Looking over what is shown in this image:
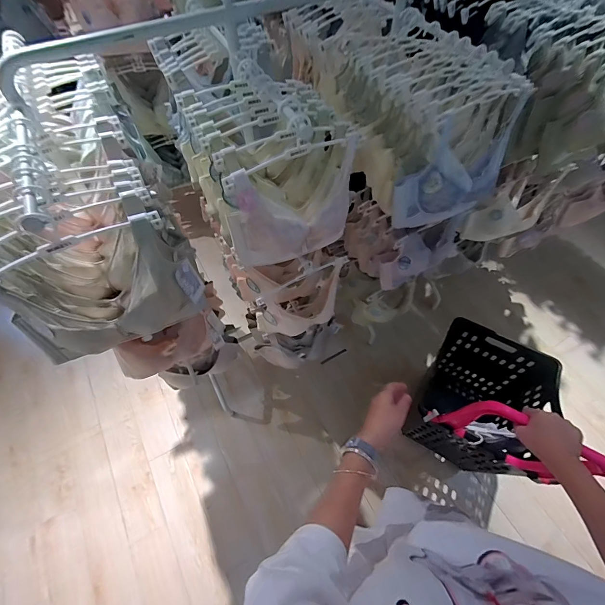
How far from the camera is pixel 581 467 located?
51.0 centimetres

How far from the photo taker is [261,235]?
61.1cm

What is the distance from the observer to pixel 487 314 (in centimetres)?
165.1

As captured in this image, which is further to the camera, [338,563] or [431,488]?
[431,488]

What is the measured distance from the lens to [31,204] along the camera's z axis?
41.1 cm

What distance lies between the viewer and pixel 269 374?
1.603 m

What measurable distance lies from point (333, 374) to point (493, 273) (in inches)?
41.33

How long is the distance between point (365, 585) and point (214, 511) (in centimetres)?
121.3

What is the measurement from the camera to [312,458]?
138.3cm

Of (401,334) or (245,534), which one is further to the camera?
(401,334)

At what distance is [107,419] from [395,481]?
1.295m

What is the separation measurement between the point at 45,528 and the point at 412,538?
5.023 ft

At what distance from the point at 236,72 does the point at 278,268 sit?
0.475 metres

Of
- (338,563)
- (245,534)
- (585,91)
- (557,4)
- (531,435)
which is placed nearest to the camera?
(338,563)

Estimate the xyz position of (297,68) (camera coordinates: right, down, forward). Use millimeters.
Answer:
(-15, -694, 955)

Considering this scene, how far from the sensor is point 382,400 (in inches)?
22.61

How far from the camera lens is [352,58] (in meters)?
0.724

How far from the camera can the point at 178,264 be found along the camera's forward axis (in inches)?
22.57

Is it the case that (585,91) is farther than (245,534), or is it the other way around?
(245,534)

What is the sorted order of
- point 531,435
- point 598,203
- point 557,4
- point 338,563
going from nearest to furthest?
point 338,563
point 531,435
point 557,4
point 598,203

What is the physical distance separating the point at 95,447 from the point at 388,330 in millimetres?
1437

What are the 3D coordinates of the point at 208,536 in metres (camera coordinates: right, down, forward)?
(-0.366, 0.912, 1.255)

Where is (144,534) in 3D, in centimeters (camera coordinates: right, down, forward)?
(-61.0, 89.6, 124.7)
